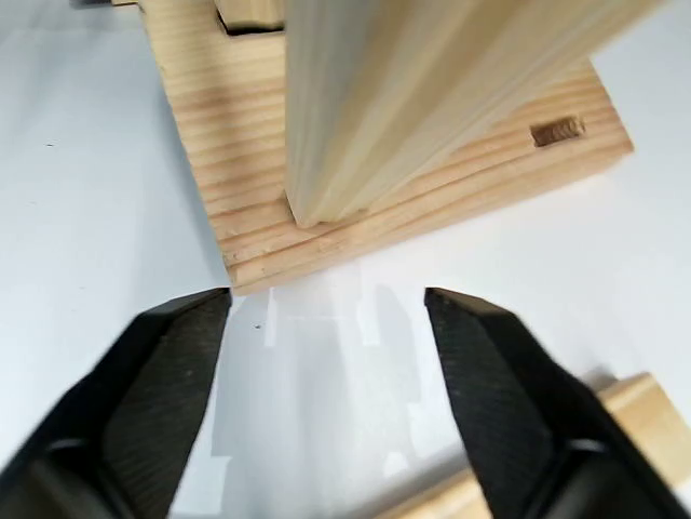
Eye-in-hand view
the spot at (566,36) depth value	5 centimeters
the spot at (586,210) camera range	19 centimeters
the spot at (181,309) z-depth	8 centimeters
